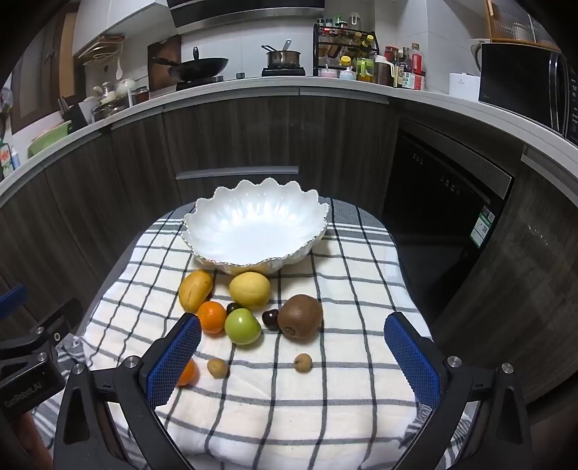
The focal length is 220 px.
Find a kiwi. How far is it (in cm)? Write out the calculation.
Position in the image: (300, 317)
Endpoints: (286, 336), (314, 298)
Span in the image = √((314 - 286)² + (336 - 298)²) = 47 px
Physical span ≈ 6.1 cm
Distance from the camera = focal length × physical span / span in the image = 220 × 6.1 / 47 = 28.6 cm
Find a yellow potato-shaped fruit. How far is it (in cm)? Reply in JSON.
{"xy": [195, 287], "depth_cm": 31.8}
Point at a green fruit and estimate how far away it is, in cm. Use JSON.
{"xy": [241, 327], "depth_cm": 26.0}
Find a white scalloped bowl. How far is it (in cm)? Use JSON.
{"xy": [262, 227], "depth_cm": 47.5}
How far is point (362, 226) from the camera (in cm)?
48.7
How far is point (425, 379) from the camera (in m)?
0.06
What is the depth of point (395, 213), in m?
0.84
